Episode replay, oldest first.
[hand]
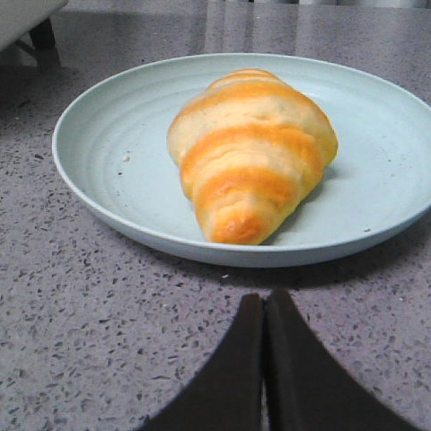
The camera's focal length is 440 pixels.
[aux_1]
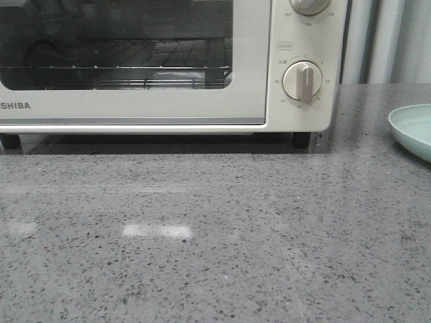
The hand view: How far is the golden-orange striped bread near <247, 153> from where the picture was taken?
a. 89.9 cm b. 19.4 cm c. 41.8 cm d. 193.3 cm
b
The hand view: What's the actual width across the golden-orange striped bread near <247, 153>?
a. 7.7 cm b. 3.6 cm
a
